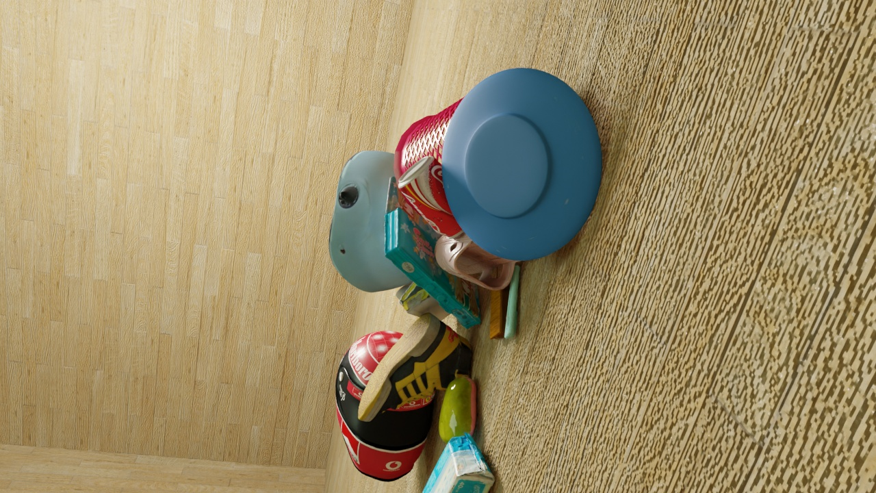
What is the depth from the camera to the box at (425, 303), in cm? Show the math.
Edge pixels: (405, 285), (440, 320)
Physical span across the line of sight ≈ 8.7 cm
Span in pixels = √((440 - 405)² + (320 - 285)²) = 49 px
Focal length ≈ 630 px
Depth = focal length · physical span / span in pixels = 630 · 8.7 / 49 = 111.9 cm
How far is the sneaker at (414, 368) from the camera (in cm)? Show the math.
Edge pixels: (357, 412), (472, 350)
Physical span across the line of sight ≈ 22.4 cm
Span in pixels = √((472 - 357)² + (412 - 350)²) = 131 px
Depth = focal length · physical span / span in pixels = 630 · 22.4 / 131 = 107.7 cm
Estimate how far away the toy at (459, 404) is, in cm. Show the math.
Edge pixels: (459, 375), (459, 435)
Physical span across the line of sight ≈ 9.5 cm
Span in pixels = 435 - 375 = 60 px
Depth = focal length · physical span / span in pixels = 630 · 9.5 / 60 = 99.8 cm
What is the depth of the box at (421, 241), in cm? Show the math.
Edge pixels: (386, 206), (478, 324)
Physical span across the line of sight ≈ 24.4 cm
Span in pixels = √((478 - 386)² + (324 - 206)²) = 150 px
Depth = focal length · physical span / span in pixels = 630 · 24.4 / 150 = 102.5 cm
